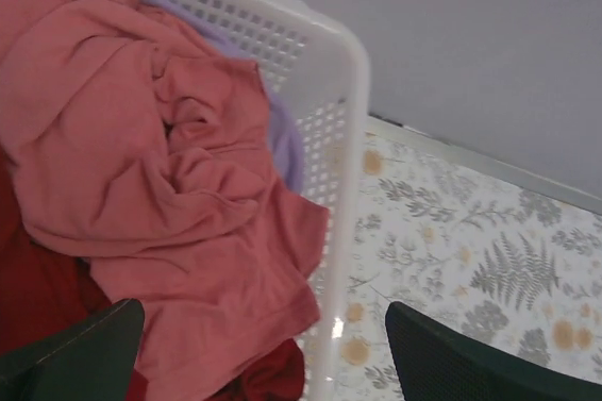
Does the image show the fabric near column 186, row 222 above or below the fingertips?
The fabric near column 186, row 222 appears above the fingertips in the image.
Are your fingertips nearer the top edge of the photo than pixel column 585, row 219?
No.
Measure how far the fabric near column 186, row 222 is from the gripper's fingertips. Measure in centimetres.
Estimated at 12.1 cm.
